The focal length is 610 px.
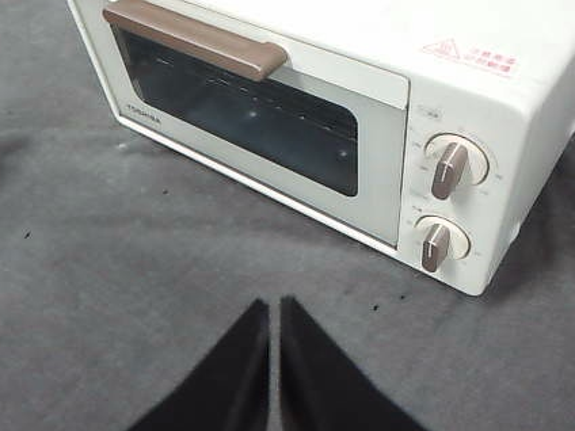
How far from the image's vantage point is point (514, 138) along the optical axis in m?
0.312

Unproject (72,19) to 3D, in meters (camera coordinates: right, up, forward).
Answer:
(-0.265, 0.242, 0.735)

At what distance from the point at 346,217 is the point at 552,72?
0.194m

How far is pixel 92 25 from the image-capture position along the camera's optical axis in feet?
1.583

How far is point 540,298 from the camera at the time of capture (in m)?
0.455

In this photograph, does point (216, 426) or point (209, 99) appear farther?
point (209, 99)

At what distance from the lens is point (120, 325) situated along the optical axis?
1.545ft

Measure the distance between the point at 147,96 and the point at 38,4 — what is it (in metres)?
0.353

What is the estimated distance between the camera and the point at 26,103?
0.643 metres

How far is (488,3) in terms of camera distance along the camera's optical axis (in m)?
0.349

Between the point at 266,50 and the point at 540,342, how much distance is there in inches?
10.78

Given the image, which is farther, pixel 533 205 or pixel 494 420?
pixel 533 205

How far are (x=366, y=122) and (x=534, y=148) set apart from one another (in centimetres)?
9.5

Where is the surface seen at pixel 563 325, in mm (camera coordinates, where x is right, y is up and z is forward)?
(192, -77, 441)

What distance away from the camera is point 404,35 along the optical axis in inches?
13.27

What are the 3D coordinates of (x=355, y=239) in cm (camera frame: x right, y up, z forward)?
(5.2, -1.8, 47.2)

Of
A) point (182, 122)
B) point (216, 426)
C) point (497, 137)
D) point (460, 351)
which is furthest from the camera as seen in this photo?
point (182, 122)

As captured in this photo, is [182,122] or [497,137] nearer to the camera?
[497,137]

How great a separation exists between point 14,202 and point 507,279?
0.429 meters

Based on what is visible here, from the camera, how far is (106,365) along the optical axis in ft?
1.483

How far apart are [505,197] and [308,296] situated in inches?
7.11

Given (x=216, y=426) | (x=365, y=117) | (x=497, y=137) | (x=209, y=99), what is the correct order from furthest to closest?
(x=209, y=99) → (x=365, y=117) → (x=497, y=137) → (x=216, y=426)

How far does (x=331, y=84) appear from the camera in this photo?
0.364 meters
